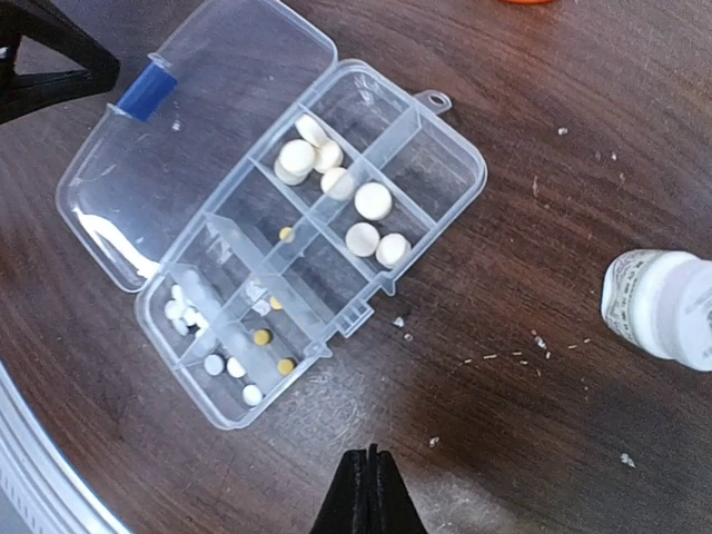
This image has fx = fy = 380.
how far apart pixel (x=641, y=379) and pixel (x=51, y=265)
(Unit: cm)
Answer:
29.2
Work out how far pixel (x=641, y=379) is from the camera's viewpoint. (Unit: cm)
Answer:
10.5
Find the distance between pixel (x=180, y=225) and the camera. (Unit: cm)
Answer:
14.6
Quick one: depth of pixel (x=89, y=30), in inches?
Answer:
7.3
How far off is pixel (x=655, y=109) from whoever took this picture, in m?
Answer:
0.108
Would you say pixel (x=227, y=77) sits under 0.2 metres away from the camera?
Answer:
Yes
